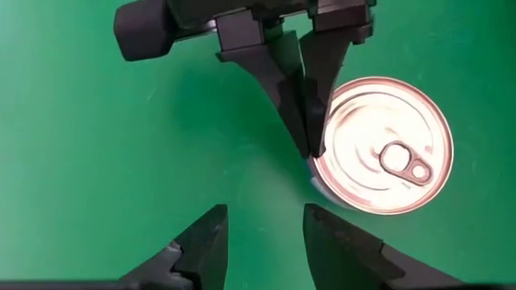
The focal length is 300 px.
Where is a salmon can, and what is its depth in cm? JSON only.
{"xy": [382, 168], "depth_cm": 17.9}
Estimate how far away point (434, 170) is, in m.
0.176
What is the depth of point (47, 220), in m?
0.216
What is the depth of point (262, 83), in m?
0.157
